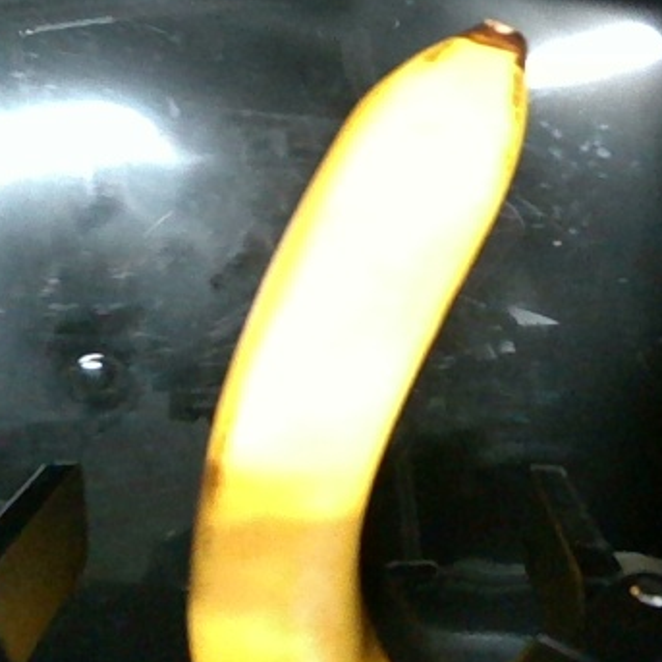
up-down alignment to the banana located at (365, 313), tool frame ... 48 mm up
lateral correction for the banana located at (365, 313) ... right
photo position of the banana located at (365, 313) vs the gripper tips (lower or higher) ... higher
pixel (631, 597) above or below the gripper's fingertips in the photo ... below
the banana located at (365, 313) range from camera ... 139 mm
